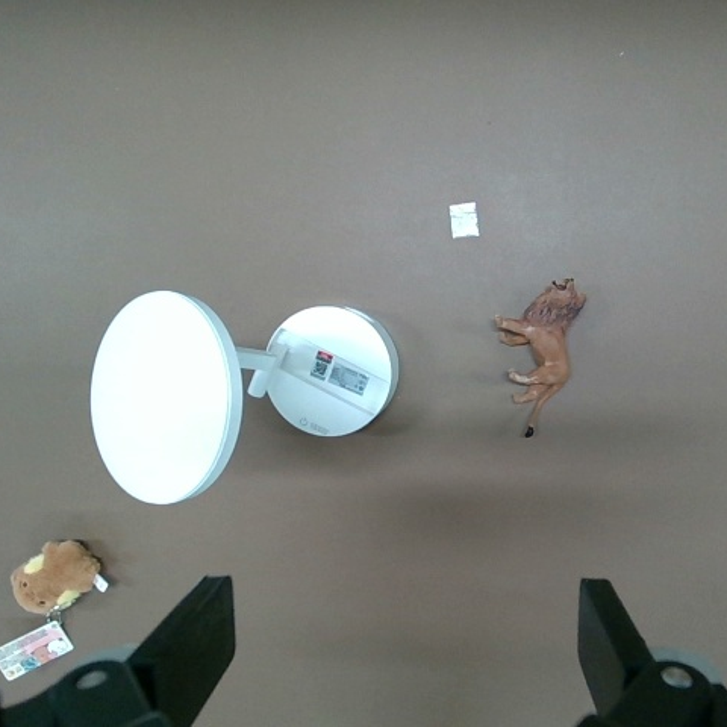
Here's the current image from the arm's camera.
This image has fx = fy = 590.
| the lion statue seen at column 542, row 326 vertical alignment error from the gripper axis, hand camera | 0.069 m up |
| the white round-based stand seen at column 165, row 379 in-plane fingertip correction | 0.142 m left; 0.044 m up |
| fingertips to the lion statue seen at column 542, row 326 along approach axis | 0.362 m |
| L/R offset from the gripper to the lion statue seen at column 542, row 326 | 0.096 m right |
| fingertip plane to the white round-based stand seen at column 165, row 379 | 0.157 m |
